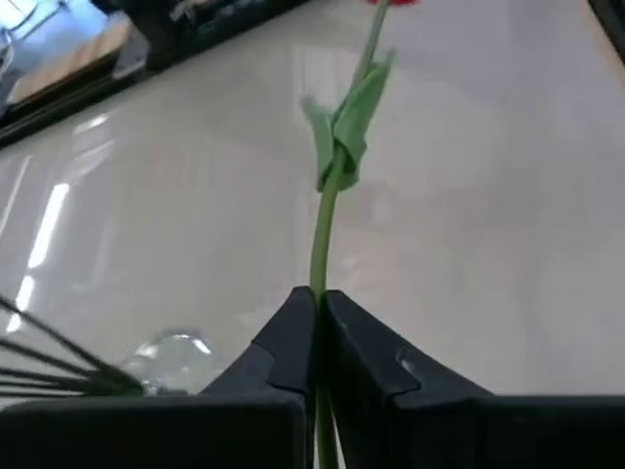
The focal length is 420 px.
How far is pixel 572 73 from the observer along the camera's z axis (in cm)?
26.6

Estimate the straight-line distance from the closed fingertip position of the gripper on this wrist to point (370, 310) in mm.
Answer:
141

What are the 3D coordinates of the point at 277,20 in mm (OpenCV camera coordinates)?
(-37, -221, 434)

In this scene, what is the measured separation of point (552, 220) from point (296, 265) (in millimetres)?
148

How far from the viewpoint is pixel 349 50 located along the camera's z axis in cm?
36.3

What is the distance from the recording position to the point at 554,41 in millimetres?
283

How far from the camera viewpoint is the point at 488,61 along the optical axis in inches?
11.67

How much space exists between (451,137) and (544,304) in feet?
0.393

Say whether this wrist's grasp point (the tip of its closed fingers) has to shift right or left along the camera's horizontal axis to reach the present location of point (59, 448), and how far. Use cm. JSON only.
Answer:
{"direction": "left", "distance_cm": 2.4}

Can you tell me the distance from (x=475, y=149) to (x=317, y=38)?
20.2 centimetres

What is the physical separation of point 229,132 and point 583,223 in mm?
279

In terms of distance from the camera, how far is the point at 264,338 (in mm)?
78

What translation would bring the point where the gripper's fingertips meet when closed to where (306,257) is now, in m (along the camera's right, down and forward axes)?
(-0.006, -0.005, 0.170)

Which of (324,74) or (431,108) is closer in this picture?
(431,108)

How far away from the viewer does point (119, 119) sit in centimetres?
48.2

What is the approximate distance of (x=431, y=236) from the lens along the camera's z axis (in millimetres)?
252

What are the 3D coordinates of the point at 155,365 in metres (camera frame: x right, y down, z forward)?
(-0.111, 0.092, 0.288)

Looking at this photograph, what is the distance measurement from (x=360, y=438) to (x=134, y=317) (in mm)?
288

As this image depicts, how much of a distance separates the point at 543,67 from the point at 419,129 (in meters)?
0.082

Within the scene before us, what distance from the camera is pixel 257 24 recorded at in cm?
44.4

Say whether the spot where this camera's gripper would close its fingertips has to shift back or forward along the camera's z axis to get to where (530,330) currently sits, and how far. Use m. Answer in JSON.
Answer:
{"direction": "forward", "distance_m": 0.098}

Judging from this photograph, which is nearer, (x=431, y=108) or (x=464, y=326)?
(x=464, y=326)

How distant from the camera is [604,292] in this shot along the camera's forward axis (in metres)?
0.204

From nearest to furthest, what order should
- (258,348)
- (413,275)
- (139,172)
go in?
(258,348)
(413,275)
(139,172)

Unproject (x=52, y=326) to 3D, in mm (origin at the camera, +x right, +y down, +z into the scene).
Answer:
(-231, 82, 354)

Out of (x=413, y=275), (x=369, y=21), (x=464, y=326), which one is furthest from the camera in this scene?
(x=369, y=21)
